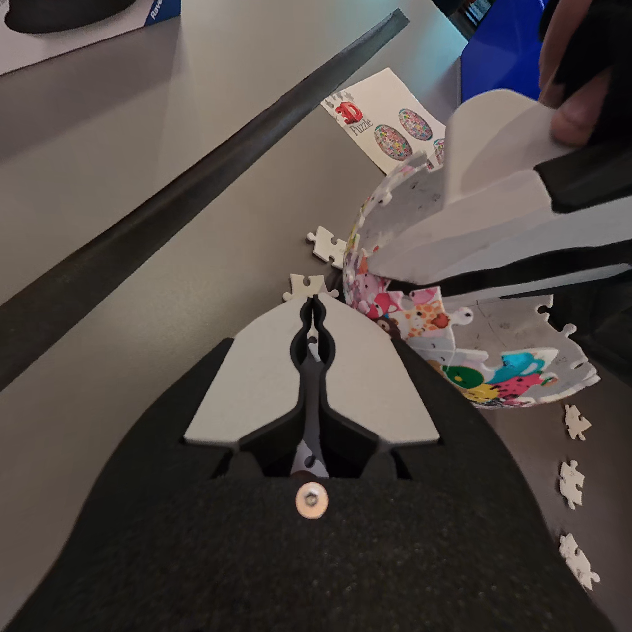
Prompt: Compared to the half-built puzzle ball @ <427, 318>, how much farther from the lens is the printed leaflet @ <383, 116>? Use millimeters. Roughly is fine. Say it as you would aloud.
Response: one hundred eighty millimetres

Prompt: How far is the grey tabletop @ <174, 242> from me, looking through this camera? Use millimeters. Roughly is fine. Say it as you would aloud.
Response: one hundred forty-eight millimetres

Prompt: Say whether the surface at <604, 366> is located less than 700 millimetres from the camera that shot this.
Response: yes

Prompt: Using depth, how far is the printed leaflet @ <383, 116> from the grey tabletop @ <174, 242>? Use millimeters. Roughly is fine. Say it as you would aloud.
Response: two hundred fifty-six millimetres

